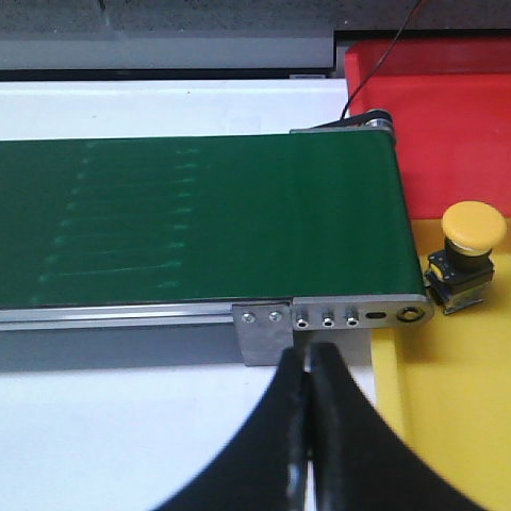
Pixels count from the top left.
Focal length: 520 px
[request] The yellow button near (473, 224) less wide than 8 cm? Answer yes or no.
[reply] yes
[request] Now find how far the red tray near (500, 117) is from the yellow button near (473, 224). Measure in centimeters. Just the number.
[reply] 23.9
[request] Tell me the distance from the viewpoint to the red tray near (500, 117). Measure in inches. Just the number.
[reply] 20.1
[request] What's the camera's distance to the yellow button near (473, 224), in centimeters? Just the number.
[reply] 31.6
